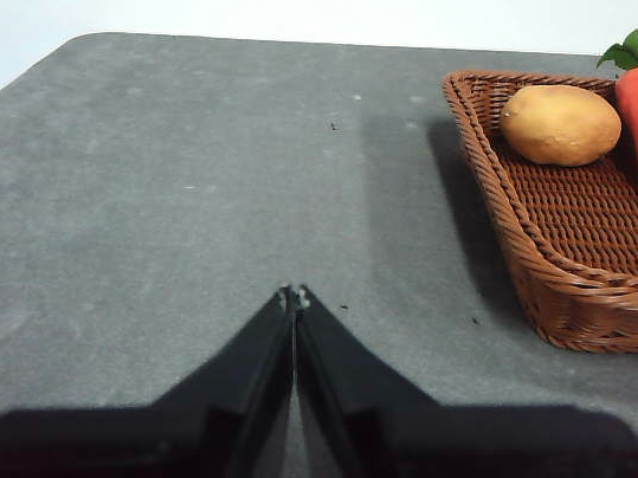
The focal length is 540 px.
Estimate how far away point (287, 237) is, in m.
0.352
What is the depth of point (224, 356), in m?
0.094
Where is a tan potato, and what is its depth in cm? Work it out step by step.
Position in the image: (565, 126)
Endpoints: (501, 126), (620, 126)
Span in the image = 620 - 501 = 119 px
Real span ≈ 8.6 cm
Depth = focal length * real span / span in the image = 540 * 8.6 / 119 = 39.0 cm
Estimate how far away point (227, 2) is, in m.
0.715
